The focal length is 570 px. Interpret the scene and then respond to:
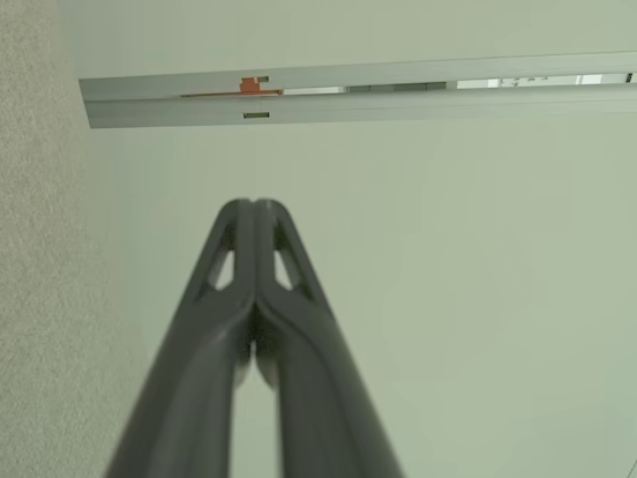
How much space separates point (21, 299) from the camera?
0.28 meters

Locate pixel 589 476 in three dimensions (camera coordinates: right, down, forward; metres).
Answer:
(0.530, 0.468, 1.225)

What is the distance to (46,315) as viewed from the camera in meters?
0.32

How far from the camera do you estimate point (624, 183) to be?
2.729ft

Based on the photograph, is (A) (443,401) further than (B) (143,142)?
Yes

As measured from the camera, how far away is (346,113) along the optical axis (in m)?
0.75

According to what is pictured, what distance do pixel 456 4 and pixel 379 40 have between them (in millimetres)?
97

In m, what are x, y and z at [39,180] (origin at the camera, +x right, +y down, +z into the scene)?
(-0.162, -0.033, 0.306)

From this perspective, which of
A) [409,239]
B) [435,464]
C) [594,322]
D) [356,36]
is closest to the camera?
[356,36]

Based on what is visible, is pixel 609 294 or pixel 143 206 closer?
pixel 143 206

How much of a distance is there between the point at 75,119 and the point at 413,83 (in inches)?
18.82

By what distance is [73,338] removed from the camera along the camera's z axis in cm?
35.8

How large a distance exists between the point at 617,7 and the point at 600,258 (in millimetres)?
381

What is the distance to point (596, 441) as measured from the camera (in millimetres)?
1159

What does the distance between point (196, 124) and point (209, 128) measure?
0.73 inches

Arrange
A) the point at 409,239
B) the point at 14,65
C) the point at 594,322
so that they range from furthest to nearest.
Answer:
the point at 594,322 → the point at 409,239 → the point at 14,65

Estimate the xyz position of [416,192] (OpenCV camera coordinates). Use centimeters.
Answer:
(13.7, -6.9, 82.4)

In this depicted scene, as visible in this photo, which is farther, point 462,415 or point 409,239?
point 462,415

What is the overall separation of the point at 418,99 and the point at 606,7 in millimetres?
235

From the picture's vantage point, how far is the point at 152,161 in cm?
77.0

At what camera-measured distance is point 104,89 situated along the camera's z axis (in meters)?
0.70

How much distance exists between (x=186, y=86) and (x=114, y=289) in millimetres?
350

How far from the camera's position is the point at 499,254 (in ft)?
2.94
